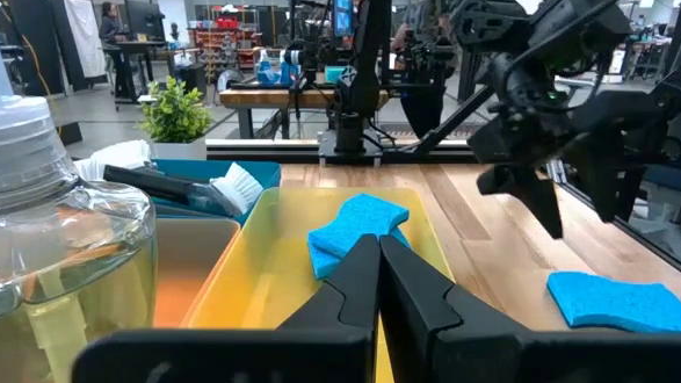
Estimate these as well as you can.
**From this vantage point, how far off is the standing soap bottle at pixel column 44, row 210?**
103 millimetres or so.

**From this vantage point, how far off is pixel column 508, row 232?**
515 millimetres or so.

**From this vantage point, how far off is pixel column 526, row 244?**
485 millimetres or so.

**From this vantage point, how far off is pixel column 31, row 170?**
101 millimetres or so.

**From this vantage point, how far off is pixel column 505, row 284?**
402 millimetres or so.

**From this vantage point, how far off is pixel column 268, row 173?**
620 millimetres or so.

